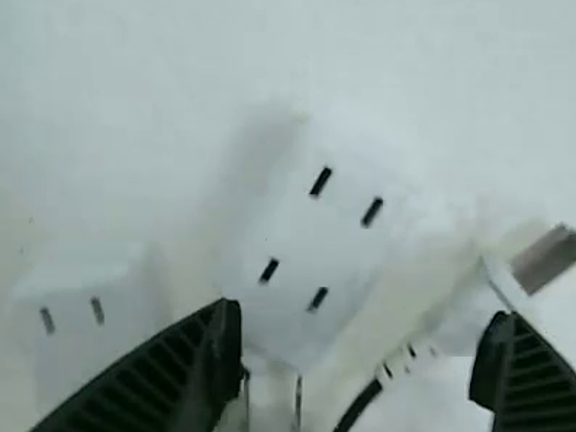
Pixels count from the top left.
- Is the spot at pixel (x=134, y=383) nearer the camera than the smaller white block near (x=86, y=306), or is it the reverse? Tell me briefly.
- It looks like the spot at pixel (x=134, y=383) is nearer.
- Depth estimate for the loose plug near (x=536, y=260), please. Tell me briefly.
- The depth is 6.2 inches.
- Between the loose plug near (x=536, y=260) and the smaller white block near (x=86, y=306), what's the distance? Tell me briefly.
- roughly 4.3 inches
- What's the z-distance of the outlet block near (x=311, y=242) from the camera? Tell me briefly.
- Roughly 6.0 inches from the viewpoint.
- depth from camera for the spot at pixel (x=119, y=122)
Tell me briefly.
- 6.4 inches from the camera.
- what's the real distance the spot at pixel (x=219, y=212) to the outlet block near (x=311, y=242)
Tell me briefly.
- Best guess: 1.1 inches.
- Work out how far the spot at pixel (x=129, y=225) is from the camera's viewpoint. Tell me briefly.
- 6.7 inches, roughly.
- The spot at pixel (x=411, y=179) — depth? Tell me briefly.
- About 6.3 inches from the camera.
